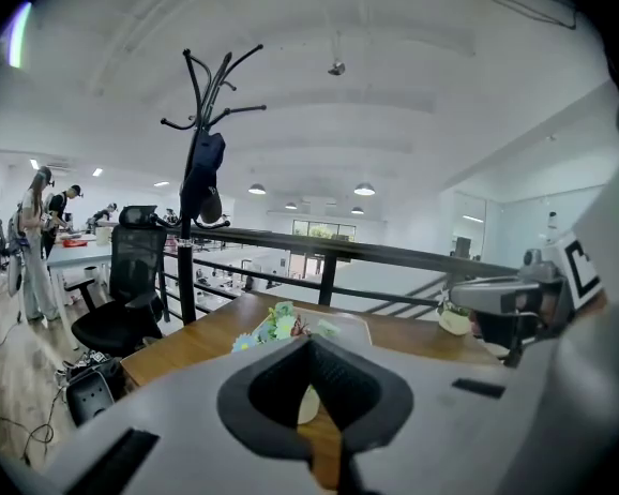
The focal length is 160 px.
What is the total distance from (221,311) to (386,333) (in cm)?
58.9

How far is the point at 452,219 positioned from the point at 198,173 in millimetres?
3824

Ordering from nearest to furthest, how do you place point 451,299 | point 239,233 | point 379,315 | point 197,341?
1. point 197,341
2. point 451,299
3. point 379,315
4. point 239,233

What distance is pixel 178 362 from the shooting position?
0.243 metres

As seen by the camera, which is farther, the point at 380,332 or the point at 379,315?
the point at 379,315

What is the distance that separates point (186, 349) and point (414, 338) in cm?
69.2

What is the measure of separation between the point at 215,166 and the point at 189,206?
138 mm

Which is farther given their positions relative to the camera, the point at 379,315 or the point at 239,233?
the point at 239,233

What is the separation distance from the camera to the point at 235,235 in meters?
0.844

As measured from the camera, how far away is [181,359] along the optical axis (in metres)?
0.256

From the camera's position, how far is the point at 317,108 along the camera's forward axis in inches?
105.15

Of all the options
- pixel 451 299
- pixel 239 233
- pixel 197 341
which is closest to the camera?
pixel 197 341

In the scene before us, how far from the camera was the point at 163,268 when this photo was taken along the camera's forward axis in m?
1.095

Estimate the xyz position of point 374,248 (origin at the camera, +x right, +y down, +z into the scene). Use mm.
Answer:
(292, 1, 704)

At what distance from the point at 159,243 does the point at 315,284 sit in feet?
3.562

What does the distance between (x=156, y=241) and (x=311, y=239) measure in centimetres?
106.3

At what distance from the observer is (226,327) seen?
42.1 centimetres

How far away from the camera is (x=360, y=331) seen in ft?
1.516

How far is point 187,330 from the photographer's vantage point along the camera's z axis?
363 mm

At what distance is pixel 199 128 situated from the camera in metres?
0.377

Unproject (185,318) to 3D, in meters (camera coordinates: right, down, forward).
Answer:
(-0.415, 0.236, 0.431)

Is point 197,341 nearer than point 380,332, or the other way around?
point 197,341

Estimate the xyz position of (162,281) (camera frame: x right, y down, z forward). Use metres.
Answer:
(-1.284, 0.280, 1.092)
